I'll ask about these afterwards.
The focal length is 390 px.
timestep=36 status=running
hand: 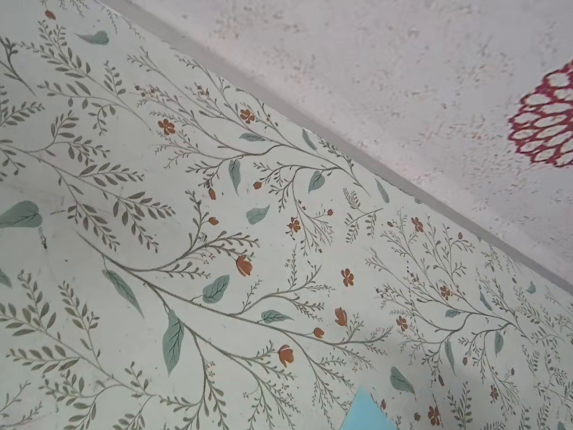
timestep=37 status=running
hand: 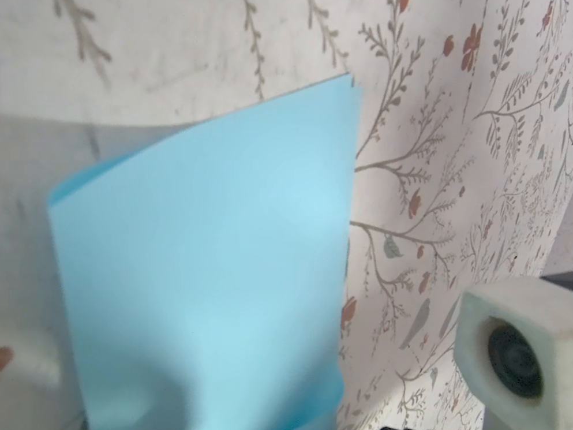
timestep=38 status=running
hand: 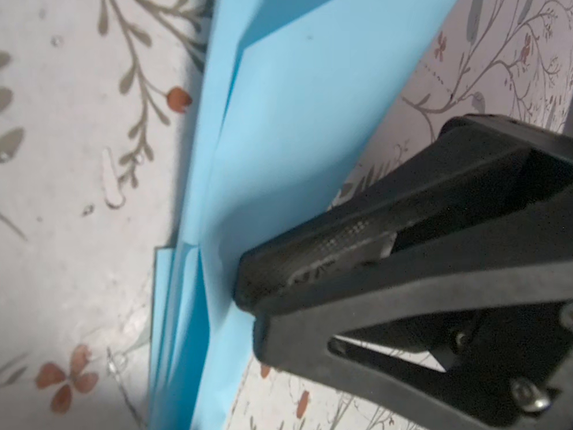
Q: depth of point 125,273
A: around 7.5 centimeters
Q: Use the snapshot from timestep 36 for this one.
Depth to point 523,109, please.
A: around 48.7 centimeters
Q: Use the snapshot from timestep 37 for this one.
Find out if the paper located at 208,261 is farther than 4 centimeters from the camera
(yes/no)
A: yes
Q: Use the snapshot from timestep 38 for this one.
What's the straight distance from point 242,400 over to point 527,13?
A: around 26.2 centimeters
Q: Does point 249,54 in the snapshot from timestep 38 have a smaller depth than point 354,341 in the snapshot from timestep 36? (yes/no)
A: yes
